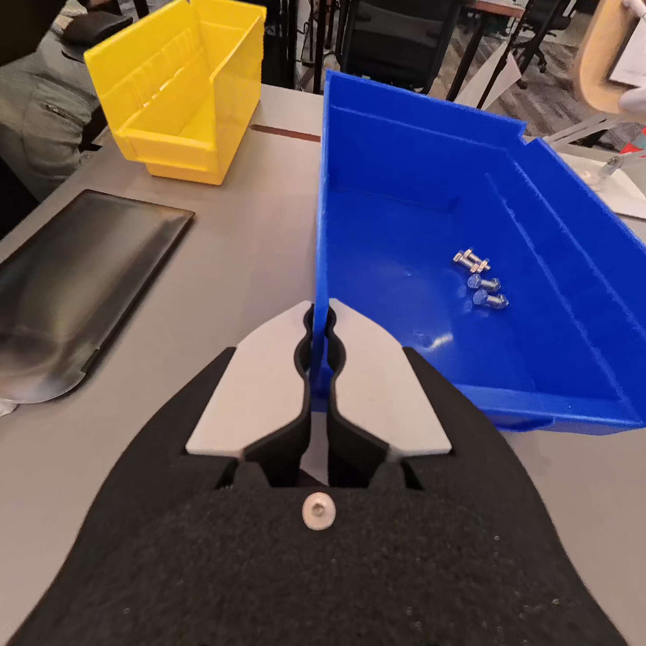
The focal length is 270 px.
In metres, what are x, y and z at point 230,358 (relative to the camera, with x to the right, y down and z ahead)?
(-0.031, 0.012, 0.090)

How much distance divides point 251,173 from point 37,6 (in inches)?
10.35

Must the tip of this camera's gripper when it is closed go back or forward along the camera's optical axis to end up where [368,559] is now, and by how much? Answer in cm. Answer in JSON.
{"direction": "back", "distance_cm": 10.0}

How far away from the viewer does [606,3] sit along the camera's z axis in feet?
0.850

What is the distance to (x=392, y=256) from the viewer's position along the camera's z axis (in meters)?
0.282

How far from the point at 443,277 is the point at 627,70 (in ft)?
0.918

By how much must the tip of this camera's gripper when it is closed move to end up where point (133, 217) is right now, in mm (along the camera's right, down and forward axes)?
(-182, -93, 119)

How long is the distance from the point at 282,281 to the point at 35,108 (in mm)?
839

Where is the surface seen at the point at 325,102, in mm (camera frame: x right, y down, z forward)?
(2, -176, 216)

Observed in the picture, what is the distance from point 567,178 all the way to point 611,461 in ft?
0.737

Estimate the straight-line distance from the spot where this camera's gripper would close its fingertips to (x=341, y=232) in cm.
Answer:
16.8

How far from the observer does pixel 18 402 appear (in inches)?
6.38

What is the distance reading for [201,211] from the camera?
292 mm

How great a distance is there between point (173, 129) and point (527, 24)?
18.308 feet

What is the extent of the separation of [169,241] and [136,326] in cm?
8.8

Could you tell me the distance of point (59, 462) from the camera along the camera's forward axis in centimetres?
16.0

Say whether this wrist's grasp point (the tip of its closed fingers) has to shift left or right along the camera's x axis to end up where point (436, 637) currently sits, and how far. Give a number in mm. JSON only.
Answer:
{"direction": "right", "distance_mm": 17}

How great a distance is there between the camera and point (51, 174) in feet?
2.171

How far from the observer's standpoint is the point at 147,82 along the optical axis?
0.294 meters

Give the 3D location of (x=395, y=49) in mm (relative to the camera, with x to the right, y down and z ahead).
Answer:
(352, -1333, 1323)

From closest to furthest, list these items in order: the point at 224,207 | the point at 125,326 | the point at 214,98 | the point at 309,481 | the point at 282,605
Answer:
the point at 282,605 → the point at 309,481 → the point at 125,326 → the point at 214,98 → the point at 224,207

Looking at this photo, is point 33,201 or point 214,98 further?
point 33,201

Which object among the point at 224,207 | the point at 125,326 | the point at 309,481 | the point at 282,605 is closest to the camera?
the point at 282,605

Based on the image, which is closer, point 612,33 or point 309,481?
point 309,481

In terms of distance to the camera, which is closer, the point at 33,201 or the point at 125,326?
the point at 125,326

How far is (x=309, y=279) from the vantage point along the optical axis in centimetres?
26.1

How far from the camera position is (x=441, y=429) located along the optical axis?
6.8 centimetres
